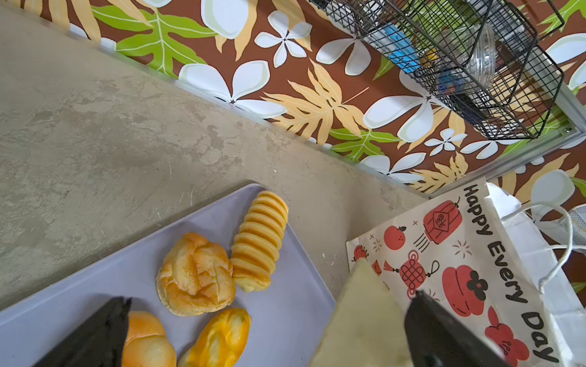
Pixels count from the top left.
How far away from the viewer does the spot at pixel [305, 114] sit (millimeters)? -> 631
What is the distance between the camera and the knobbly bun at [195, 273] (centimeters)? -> 32.7
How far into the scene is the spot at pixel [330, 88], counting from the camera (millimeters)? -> 577
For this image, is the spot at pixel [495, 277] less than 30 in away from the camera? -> Yes.
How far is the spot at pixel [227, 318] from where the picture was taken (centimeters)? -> 35.1
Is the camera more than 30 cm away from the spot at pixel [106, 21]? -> Yes.
